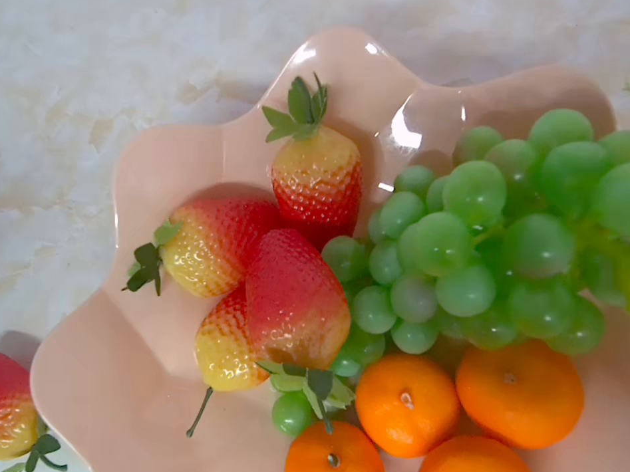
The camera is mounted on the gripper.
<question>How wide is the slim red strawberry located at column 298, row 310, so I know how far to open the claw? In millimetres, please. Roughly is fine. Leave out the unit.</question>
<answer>40</answer>
